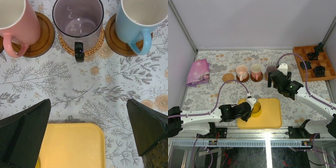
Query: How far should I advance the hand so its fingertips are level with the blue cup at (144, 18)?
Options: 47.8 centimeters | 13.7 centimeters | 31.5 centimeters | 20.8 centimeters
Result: 20.8 centimeters
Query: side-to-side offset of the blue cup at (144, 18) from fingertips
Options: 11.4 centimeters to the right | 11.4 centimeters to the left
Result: 11.4 centimeters to the right
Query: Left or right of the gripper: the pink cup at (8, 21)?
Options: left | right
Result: left
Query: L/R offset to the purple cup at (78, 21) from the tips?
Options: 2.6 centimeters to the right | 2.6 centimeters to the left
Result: 2.6 centimeters to the left
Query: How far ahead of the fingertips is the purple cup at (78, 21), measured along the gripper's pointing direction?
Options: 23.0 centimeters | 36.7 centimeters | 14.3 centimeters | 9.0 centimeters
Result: 23.0 centimeters
